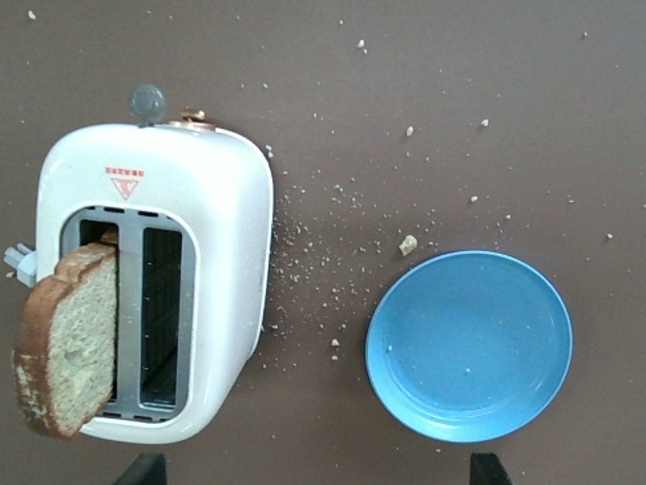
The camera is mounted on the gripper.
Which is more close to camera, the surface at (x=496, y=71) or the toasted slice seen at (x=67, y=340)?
the toasted slice seen at (x=67, y=340)
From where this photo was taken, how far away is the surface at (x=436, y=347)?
19.7 inches
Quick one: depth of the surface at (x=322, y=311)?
19.9 inches
